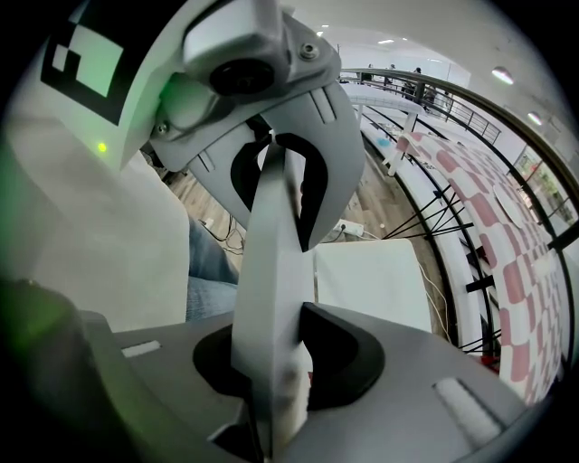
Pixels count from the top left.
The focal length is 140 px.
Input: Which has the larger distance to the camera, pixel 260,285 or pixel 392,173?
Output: Pixel 392,173.
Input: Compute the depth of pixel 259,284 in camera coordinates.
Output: About 6.1 cm.
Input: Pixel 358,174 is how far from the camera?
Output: About 6.3 cm.
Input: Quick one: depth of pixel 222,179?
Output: About 7.3 cm.
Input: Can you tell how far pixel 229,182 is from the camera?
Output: About 7.4 cm.
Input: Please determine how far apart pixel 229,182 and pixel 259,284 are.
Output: About 6.0 cm.
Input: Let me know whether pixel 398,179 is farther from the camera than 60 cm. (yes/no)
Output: Yes.
